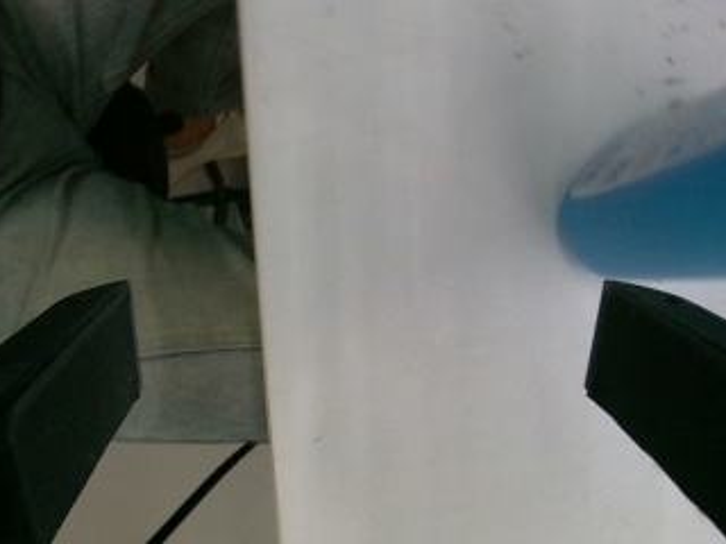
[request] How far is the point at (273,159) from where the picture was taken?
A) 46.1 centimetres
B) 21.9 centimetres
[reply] B)
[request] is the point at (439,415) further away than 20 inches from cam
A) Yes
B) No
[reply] B)
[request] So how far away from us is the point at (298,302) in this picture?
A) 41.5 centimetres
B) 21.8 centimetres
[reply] B)
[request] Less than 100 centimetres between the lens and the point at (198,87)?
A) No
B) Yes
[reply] B)
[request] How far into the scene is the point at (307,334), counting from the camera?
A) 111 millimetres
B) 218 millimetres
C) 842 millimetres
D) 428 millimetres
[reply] B)
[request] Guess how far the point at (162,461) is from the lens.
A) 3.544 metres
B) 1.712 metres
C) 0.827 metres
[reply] C)
